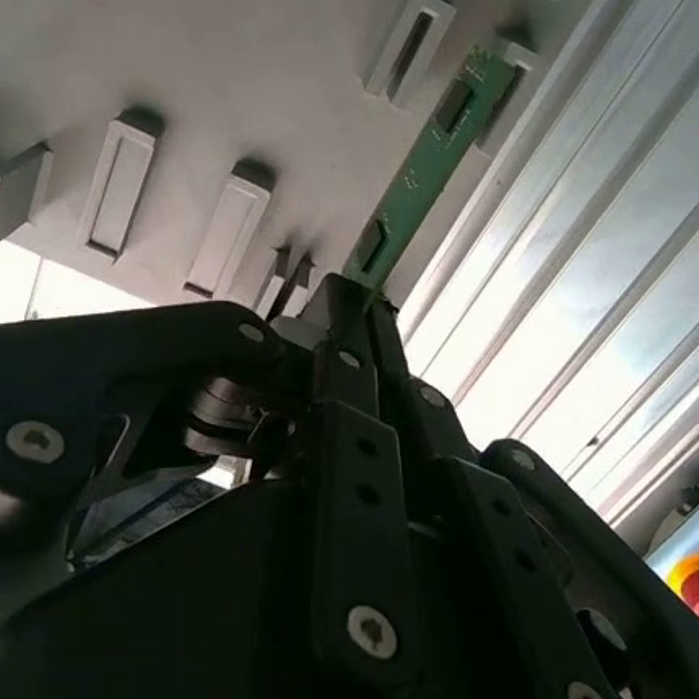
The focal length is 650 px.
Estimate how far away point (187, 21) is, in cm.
22.8
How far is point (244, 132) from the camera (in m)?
0.247
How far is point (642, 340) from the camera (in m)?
0.294
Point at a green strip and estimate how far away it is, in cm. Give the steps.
Pixel: (464, 114)
Endpoints: (359, 282), (497, 58)
Size in the image = √((497 - 359)² + (282 - 58)²) = 263 px
Physical size ≈ 6.4 cm
Distance from the camera = focal length × physical size / size in the image = 650 × 6.4 / 263 = 15.8 cm
